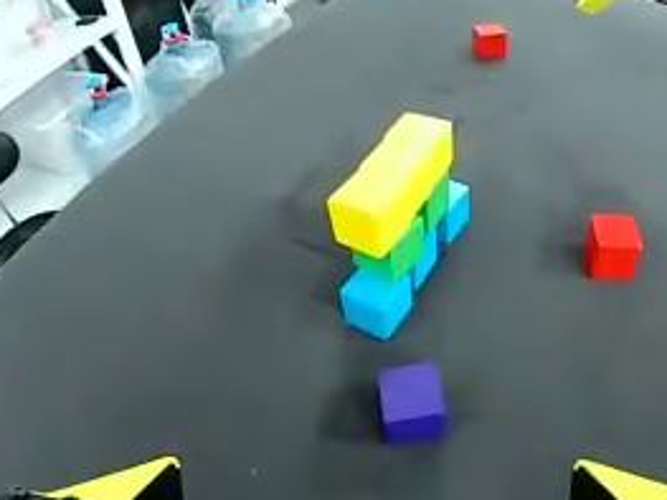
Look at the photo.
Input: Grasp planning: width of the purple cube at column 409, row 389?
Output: ~31 millimeters
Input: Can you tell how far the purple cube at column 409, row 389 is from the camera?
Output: ~259 millimeters
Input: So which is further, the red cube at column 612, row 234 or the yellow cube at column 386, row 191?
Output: the red cube
